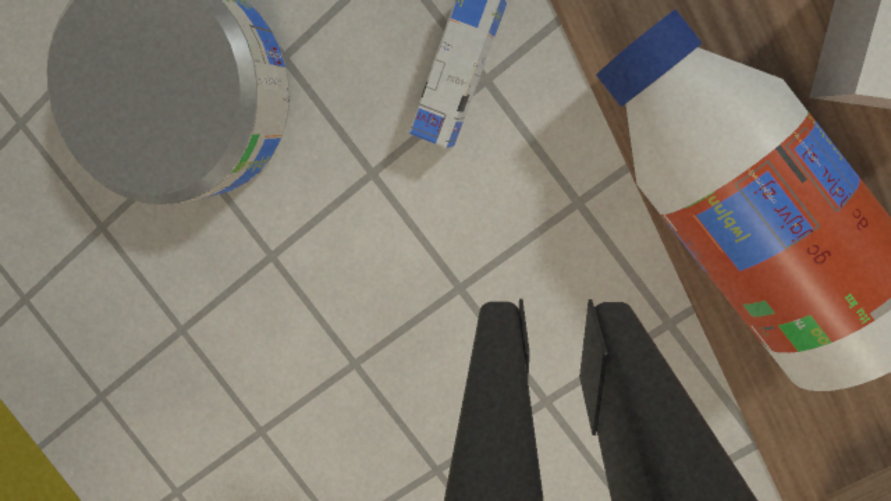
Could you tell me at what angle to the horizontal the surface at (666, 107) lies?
35 deg
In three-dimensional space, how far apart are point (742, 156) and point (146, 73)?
198 millimetres
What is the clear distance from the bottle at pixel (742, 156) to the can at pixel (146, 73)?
116 millimetres
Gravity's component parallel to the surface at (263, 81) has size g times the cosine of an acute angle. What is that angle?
0 deg
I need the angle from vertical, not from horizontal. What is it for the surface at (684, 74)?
58 deg
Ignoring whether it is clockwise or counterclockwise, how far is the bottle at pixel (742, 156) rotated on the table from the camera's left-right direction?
50 deg
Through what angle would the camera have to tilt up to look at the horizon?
74 deg
